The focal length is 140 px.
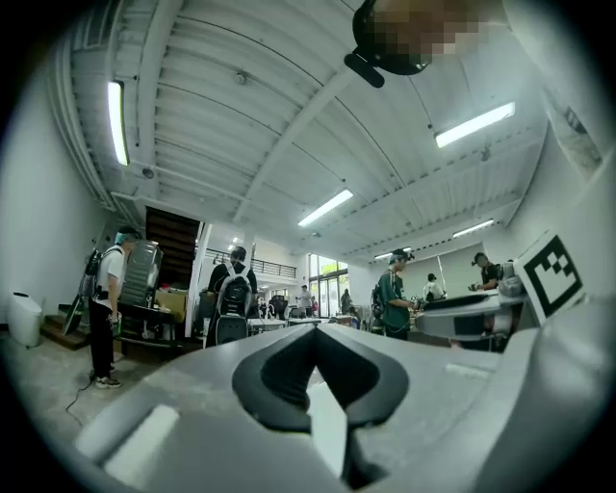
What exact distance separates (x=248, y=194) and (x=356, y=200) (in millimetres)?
1798

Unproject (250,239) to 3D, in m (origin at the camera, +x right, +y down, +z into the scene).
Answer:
(-1.282, -0.220, 2.915)

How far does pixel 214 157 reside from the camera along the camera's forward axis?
151.6 cm

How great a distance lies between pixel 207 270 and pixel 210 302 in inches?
45.54

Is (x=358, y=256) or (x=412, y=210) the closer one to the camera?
(x=412, y=210)

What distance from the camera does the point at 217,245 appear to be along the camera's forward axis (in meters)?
5.237

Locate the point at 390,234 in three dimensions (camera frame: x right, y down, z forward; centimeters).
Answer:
(210.9, -40.9, 359.0)

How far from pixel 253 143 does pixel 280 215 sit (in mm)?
1517

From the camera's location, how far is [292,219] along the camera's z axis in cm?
298.4

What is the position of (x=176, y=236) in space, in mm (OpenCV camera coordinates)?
(-3020, -299, 2545)

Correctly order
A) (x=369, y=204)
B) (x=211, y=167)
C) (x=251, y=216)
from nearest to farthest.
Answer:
(x=211, y=167)
(x=369, y=204)
(x=251, y=216)

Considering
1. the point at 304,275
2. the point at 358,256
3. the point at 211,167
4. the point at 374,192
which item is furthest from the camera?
the point at 304,275

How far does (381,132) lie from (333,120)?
1.871 feet

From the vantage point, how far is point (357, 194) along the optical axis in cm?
227.2

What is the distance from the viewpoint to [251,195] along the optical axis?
2.054m

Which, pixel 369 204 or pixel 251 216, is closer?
pixel 369 204

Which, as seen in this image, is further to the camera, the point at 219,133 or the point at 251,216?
the point at 251,216

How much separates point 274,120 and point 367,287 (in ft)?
16.737

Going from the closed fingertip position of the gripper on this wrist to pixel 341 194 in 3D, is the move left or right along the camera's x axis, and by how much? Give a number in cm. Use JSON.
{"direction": "right", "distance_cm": 39.8}

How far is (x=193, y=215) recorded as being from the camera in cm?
226.2

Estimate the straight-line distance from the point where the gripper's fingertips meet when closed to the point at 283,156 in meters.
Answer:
1.996

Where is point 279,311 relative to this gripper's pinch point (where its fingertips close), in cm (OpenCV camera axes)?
(-80.7, 149.9, 331.3)

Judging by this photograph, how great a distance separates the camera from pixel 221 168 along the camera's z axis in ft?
5.607

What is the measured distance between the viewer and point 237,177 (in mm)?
1901

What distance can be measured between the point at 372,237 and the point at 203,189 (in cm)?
392.9

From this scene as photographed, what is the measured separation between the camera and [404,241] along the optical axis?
3.516 meters

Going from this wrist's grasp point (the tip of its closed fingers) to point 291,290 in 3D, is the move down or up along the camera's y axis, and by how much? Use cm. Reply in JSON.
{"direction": "down", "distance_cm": 152.5}
